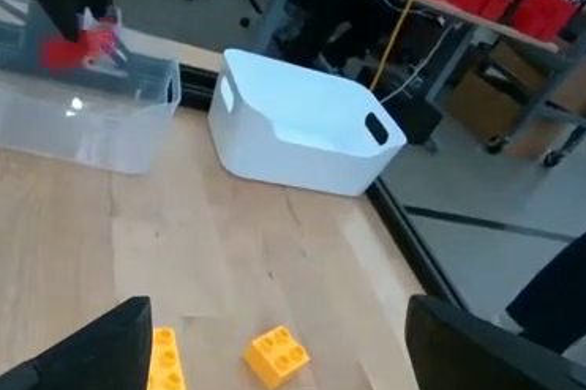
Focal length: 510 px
width of the yellow single-stud block seen at column 277, row 357, in centimeters? Just the number.
Answer: 3.3
